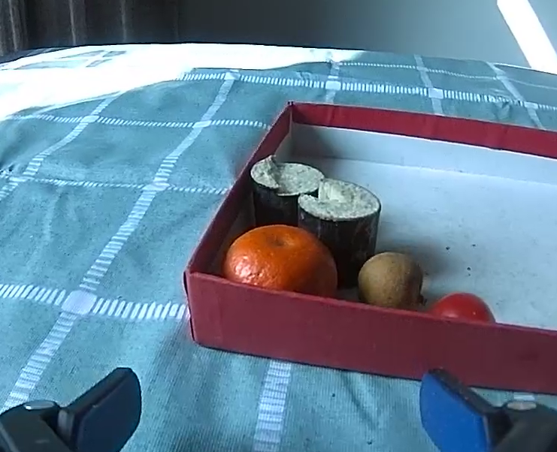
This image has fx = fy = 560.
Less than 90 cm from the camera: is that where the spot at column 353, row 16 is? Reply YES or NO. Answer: NO
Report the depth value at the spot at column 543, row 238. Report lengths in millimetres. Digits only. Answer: 271
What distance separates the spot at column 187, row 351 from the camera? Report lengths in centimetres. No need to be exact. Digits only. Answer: 20
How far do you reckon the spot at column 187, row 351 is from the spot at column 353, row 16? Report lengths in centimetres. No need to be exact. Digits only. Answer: 108
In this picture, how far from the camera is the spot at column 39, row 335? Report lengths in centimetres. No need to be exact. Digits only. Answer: 20
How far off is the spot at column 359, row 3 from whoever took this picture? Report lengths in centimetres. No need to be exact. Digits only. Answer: 112
